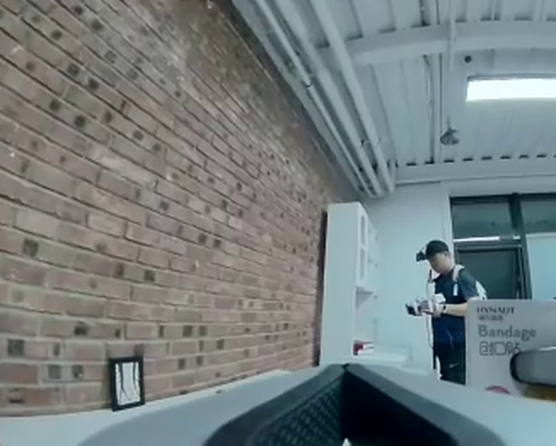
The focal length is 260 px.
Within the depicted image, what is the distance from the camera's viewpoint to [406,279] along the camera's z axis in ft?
8.65

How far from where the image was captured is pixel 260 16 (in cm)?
137.7

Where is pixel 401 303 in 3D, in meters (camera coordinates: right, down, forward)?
(1.366, 0.911, 2.559)

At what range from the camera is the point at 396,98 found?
211.9 cm

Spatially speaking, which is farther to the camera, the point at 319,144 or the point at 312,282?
the point at 319,144

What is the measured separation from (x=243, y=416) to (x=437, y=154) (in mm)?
3383

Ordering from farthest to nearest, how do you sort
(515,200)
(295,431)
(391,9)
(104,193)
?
(515,200)
(391,9)
(104,193)
(295,431)

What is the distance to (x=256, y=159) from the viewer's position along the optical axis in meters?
1.39

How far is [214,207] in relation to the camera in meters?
1.11

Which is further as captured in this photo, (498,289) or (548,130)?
(498,289)

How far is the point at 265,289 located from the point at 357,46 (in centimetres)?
176.3

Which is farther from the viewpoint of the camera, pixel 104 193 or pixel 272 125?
pixel 272 125

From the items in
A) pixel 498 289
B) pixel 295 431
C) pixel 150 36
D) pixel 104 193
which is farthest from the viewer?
pixel 498 289

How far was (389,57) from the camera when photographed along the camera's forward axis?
1521 millimetres

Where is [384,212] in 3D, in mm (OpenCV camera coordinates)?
(1348, -144, 3068)

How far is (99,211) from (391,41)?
1919mm

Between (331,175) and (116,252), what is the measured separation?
2.04m

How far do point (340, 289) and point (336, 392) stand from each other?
5.919 ft

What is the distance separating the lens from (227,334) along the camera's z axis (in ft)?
3.58

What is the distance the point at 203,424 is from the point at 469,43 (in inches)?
82.51

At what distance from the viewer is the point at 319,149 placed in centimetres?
219.5

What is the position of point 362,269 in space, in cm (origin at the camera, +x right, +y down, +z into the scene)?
(66.1, 36.6, 192.4)

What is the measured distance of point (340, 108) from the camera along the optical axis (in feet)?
6.10
